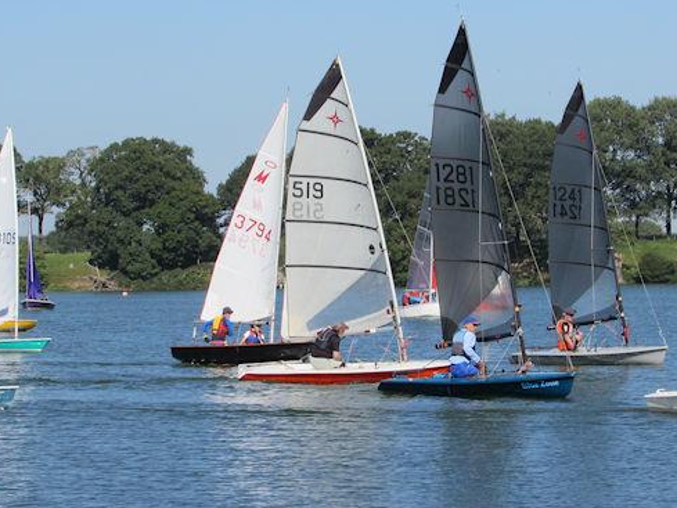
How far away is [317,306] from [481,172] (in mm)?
6376

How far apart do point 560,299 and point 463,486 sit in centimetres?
2419

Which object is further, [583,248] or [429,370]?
[583,248]

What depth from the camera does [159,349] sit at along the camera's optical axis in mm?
63670

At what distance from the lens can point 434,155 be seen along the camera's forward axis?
39.8 m

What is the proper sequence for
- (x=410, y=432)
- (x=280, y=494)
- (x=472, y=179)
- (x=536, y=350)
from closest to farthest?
(x=280, y=494), (x=410, y=432), (x=472, y=179), (x=536, y=350)

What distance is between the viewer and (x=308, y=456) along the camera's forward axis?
1199 inches

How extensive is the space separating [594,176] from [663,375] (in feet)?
21.2

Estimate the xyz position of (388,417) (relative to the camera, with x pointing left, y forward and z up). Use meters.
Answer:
(-1.01, 35.93, -3.32)

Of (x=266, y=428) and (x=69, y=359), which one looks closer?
(x=266, y=428)

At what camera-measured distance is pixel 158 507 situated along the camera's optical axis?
25.2 meters

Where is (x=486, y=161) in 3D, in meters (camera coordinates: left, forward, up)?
(-3.32, 39.58, 2.08)

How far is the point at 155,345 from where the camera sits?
219 ft

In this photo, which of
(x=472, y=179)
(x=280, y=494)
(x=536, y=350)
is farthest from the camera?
(x=536, y=350)

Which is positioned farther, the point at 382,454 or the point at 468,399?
the point at 468,399

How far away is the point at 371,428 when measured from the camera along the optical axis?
34.1 meters

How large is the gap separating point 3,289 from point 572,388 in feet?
86.4

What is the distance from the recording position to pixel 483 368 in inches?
1514

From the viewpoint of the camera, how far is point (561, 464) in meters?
29.1

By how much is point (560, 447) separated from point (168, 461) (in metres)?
6.90

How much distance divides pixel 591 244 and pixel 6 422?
2029cm

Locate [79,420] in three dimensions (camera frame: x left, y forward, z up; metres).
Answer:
(5.41, 37.03, -3.48)

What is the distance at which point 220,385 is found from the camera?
146 ft
